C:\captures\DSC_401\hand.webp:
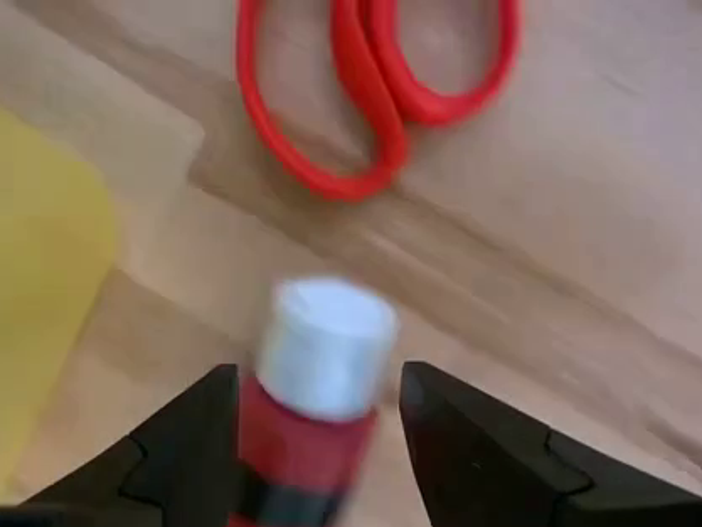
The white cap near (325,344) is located 19 mm from the end effector's fingertips.
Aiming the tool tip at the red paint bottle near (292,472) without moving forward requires 7 mm to the left and 29 mm down.
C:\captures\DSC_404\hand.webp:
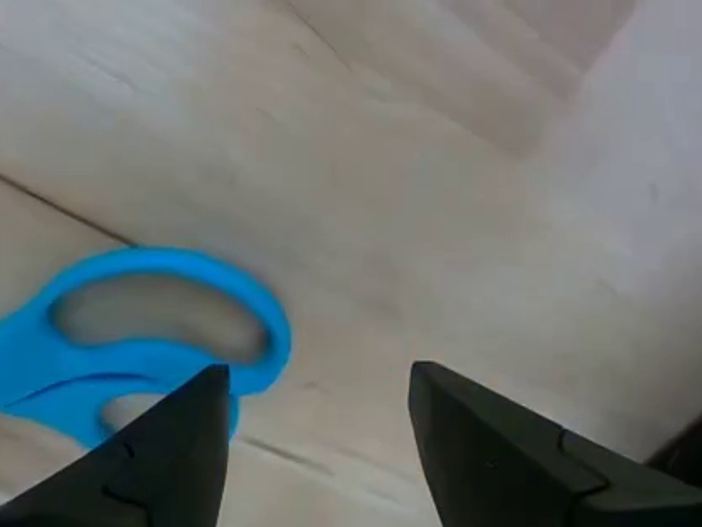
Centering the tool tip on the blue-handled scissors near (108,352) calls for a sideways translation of 49 mm to the left.
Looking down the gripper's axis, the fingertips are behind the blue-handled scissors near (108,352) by 15 mm.
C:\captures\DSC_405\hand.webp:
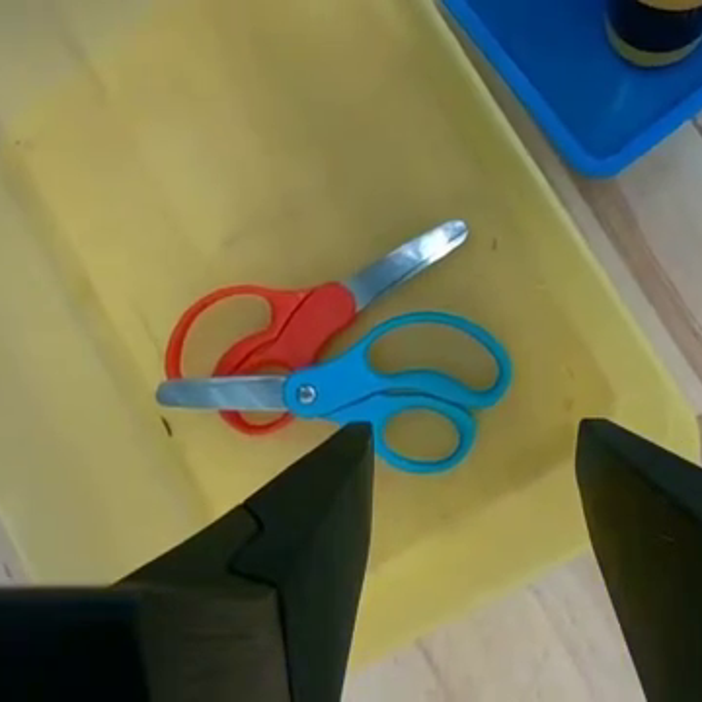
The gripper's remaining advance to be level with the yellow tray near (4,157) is 178 mm.
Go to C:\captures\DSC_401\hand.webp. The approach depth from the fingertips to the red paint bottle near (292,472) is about 13 mm.
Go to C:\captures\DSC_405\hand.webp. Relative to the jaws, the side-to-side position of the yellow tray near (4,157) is 189 mm to the left.
